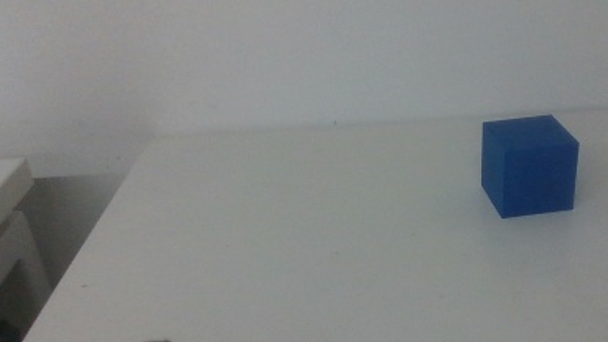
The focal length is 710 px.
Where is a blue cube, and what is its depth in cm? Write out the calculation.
Position in the image: (527, 144)
Edge pixels: (482, 171), (577, 161)
Size in the image = √((577 - 482)² + (171 - 161)²) = 96 px
True size ≈ 6.4 cm
Depth = focal length × true size / size in the image = 710 × 6.4 / 96 = 47.3 cm
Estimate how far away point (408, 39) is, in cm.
58.7
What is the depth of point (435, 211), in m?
0.492
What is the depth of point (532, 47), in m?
0.592
